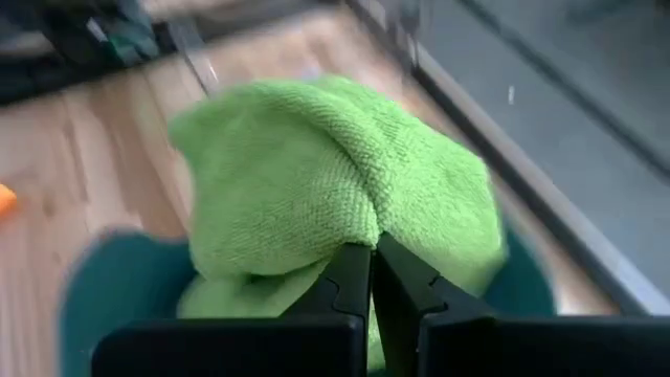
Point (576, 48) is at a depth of 182.7cm.
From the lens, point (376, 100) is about 13.0cm away.
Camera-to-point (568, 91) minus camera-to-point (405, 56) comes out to 122.8cm.
